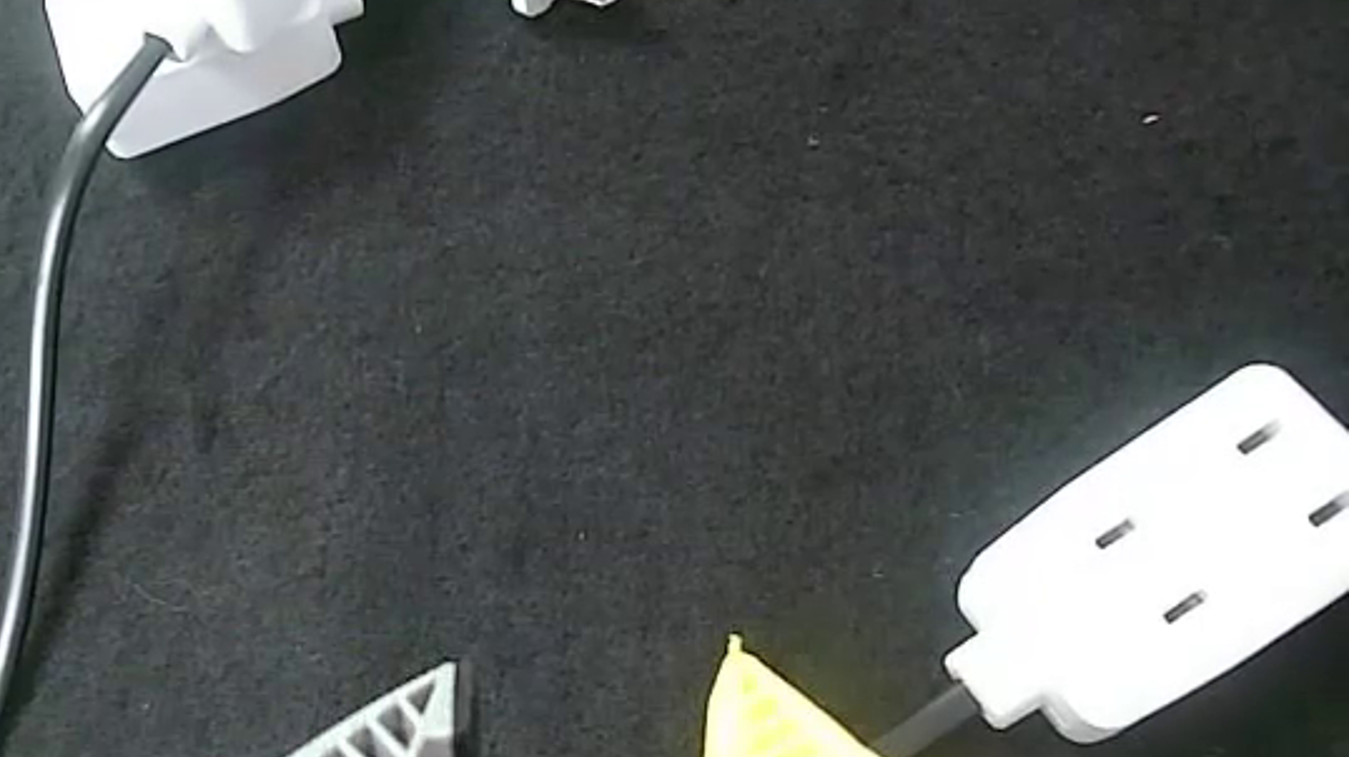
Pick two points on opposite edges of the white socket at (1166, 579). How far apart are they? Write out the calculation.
Real size ≈ 2.8 cm
Edge pixels: (1090, 467), (1228, 670)
Apparent size = √((1228 - 1090)² + (670 - 467)²) = 245 px
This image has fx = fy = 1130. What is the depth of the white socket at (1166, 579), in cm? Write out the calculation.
Depth = focal length × real size / apparent size = 1130 × 2.8 / 245 = 12.9 cm
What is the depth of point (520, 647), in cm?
15.7
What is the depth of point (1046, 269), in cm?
15.9
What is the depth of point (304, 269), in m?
0.184
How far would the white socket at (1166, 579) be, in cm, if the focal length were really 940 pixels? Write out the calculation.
Depth = focal length × real size / apparent size = 940 × 2.8 / 245 = 10.7 cm
